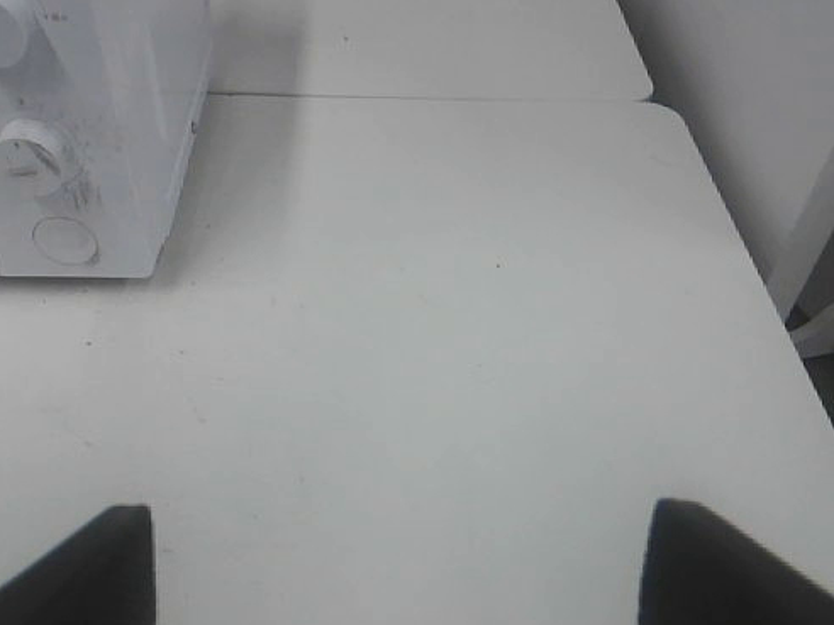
Which way and how far, horizontally and vertically, to line the fingers up with the microwave seen at (33, 97)? Round it. left 18 centimeters, up 3 centimeters
Check whether the round button seen at (66, 241) sits less than 100 centimeters away from the jaw tips. Return a boolean. true
